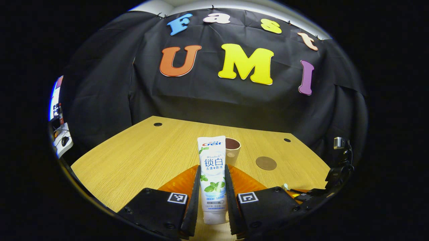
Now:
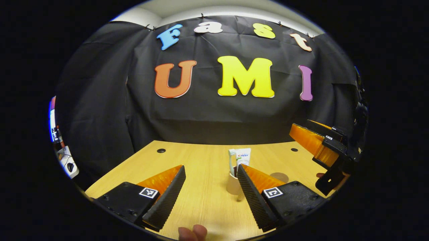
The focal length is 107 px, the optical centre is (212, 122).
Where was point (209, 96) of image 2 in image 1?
[210, 77]
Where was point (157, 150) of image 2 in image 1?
[154, 124]
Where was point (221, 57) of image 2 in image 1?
[225, 44]
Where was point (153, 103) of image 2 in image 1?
[156, 81]
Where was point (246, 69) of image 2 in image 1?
[248, 56]
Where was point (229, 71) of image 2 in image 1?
[230, 56]
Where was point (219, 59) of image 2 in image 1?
[223, 46]
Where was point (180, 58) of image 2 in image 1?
[186, 42]
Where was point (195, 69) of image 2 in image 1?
[200, 52]
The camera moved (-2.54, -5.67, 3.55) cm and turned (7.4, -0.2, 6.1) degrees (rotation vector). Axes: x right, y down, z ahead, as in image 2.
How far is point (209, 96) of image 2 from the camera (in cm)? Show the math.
Same point in image 1: (210, 77)
Lens distortion: too large to triangulate
Estimated depth ≈ 59.8 cm
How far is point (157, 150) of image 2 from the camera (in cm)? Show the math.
Same point in image 1: (154, 124)
Lens distortion: too large to triangulate
Estimated depth ≈ 51.8 cm
